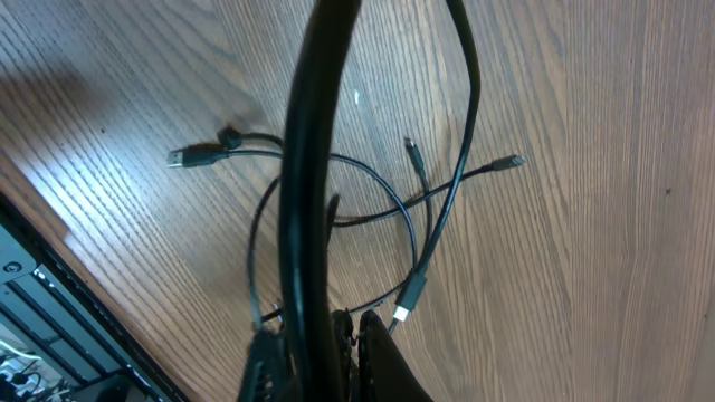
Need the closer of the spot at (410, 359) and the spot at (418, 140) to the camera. The spot at (418, 140)
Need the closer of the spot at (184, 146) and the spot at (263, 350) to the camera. The spot at (263, 350)
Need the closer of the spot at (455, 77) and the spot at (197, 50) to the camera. The spot at (197, 50)
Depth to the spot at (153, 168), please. About 0.296 meters
